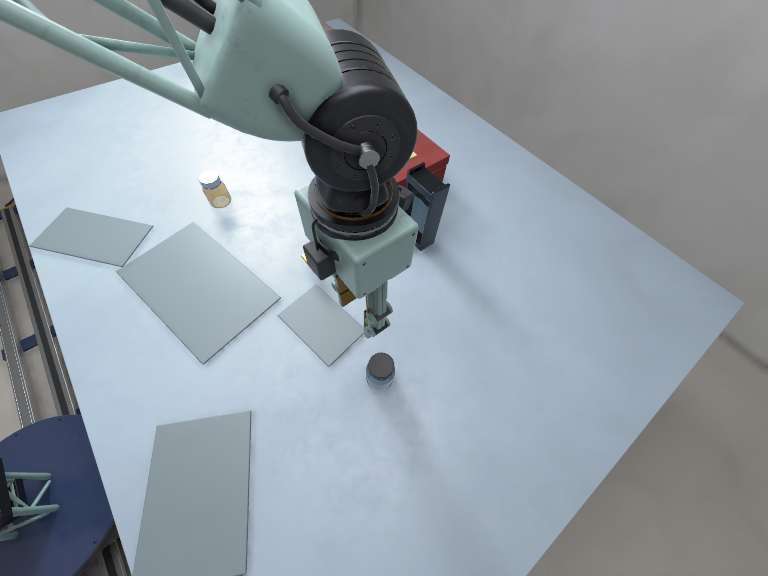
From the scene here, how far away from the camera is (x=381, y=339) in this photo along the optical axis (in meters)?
0.757

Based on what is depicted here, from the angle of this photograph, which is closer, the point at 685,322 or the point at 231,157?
the point at 685,322

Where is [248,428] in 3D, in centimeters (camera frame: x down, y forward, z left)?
(27.8, 64.6, 26.8)

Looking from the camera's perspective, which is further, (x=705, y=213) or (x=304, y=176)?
(x=705, y=213)

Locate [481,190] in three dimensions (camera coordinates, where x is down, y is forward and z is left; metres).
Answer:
(-0.304, 1.017, -0.304)

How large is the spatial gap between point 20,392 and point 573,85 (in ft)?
9.007

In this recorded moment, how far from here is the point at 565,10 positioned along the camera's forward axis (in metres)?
1.441

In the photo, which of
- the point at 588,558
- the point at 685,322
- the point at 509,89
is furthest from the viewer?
the point at 509,89

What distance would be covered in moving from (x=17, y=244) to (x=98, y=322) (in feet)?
5.056

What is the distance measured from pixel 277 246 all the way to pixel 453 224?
49.6cm

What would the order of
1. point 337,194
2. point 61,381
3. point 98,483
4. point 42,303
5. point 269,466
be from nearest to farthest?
1. point 337,194
2. point 269,466
3. point 98,483
4. point 61,381
5. point 42,303

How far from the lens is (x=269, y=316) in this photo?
0.773 metres

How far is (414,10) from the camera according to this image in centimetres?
206.6

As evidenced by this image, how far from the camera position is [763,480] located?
50.99 inches

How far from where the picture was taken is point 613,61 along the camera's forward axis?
1398mm

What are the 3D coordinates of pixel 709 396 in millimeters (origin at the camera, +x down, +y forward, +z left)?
(483, 1454, -1449)

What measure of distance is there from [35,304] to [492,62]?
102.55 inches

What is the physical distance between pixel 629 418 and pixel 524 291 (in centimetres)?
34.5

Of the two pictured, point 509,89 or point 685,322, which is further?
point 509,89

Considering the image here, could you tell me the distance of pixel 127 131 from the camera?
1082 millimetres

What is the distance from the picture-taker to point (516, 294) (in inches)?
32.83

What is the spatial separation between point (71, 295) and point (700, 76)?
2.129 meters

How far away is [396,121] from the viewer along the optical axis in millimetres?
221
